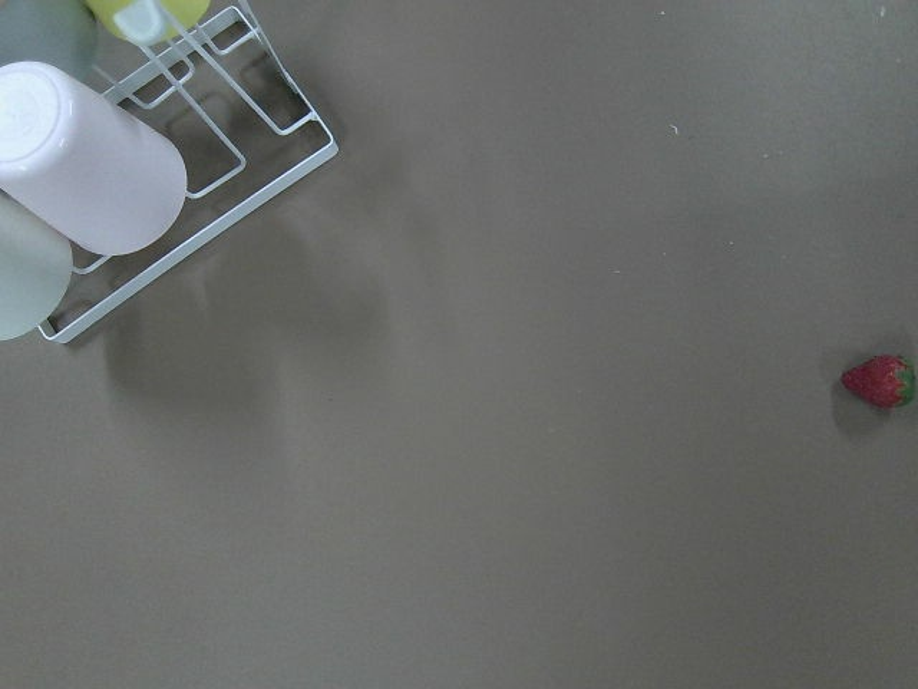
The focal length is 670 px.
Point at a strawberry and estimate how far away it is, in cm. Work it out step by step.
Position in the image: (878, 381)
Edge pixels: (878, 355), (878, 406)
Span in the image = 406 − 355 = 51 px
True span ≈ 3.0 cm
Distance = focal length × true span ÷ span in the image = 670 × 3.0 ÷ 51 = 39.4 cm
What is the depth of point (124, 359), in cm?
43.7
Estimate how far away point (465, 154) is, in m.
0.45
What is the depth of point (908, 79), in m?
0.44
